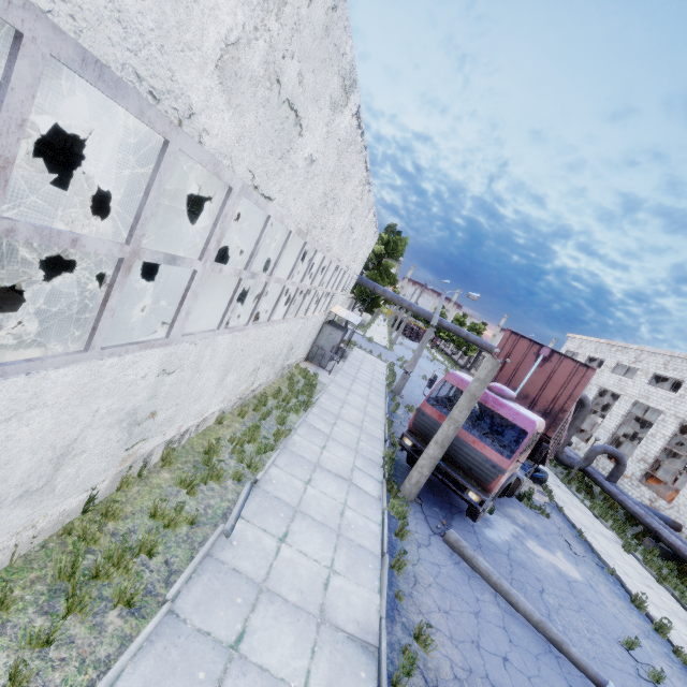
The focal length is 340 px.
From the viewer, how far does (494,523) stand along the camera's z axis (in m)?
11.2

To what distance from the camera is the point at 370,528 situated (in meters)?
7.83

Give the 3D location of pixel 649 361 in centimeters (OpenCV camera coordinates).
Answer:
(2497, 144, 2798)

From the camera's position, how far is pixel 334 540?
692 centimetres

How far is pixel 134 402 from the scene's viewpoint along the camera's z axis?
4.77m

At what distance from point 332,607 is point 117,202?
12284mm

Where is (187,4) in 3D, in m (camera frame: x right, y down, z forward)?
(-1.20, -2.60, 2.63)

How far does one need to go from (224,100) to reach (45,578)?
18.8 ft

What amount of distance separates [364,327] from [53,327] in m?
37.1

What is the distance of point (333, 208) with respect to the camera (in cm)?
902

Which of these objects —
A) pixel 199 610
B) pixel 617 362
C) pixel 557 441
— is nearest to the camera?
pixel 199 610

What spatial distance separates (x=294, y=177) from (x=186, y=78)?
306cm

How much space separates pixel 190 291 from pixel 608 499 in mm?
26144

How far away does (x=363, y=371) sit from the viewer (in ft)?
73.0

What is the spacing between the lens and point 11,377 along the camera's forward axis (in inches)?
112

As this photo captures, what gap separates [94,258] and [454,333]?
18674mm

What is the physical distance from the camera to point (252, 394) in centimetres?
1109

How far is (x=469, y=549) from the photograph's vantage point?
8391mm

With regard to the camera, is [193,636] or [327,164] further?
[327,164]

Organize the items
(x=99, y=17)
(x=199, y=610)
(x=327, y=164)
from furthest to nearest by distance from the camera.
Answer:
1. (x=327, y=164)
2. (x=199, y=610)
3. (x=99, y=17)

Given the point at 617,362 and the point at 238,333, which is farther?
the point at 617,362

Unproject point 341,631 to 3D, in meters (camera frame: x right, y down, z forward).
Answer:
(-0.02, 4.37, 5.21)

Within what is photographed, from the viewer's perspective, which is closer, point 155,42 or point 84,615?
point 155,42
